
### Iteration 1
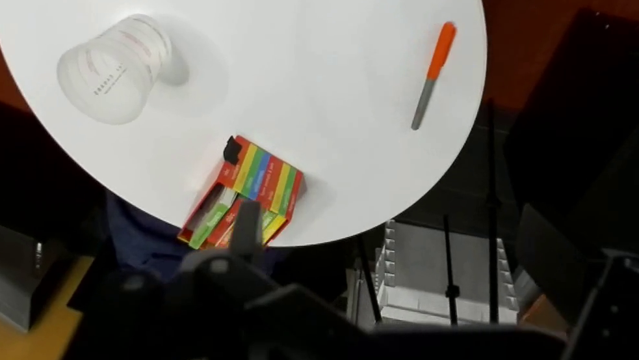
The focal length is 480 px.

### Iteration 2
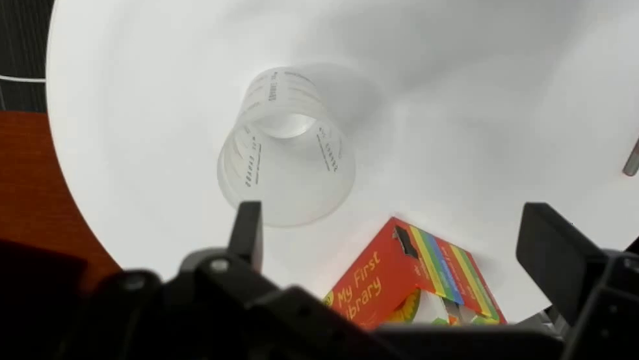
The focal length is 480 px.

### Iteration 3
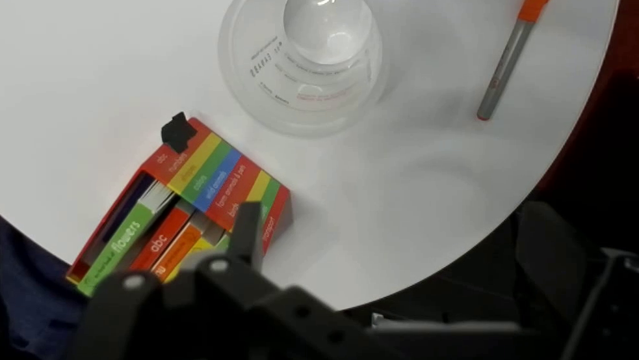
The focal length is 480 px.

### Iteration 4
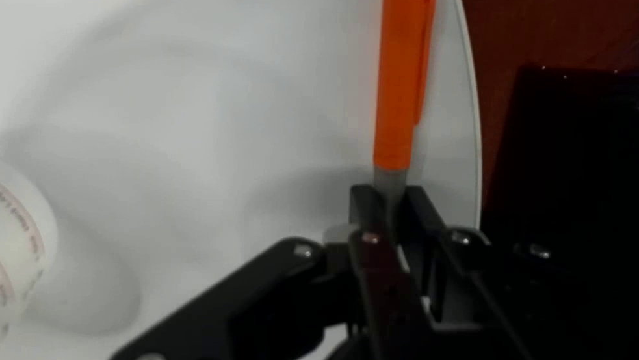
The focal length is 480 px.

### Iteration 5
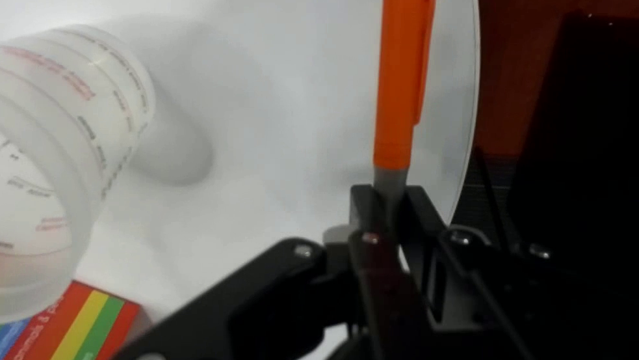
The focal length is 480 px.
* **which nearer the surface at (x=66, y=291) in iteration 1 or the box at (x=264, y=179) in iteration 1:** box at (x=264, y=179) in iteration 1
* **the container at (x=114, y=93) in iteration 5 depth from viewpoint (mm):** 188
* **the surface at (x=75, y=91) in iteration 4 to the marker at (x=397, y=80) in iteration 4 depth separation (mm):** 24
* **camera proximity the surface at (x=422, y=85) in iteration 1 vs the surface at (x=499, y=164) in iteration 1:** surface at (x=422, y=85) in iteration 1
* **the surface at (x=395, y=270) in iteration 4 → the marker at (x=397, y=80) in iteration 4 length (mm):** 56
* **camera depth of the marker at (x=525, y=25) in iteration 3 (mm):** 329
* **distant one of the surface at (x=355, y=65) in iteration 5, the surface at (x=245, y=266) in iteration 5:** surface at (x=355, y=65) in iteration 5
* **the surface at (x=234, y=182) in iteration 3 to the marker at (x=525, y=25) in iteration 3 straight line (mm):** 238
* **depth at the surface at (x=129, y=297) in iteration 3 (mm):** 100
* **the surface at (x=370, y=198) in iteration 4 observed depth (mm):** 157
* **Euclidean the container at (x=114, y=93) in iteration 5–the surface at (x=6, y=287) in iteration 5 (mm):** 84
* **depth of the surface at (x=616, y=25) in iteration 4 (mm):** 936
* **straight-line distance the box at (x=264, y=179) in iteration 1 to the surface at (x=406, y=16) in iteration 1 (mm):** 263
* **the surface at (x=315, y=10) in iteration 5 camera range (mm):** 220
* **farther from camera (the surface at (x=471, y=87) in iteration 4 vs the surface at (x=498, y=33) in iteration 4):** surface at (x=498, y=33) in iteration 4
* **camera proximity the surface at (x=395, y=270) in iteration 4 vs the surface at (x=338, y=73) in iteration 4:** surface at (x=395, y=270) in iteration 4
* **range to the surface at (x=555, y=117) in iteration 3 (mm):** 367
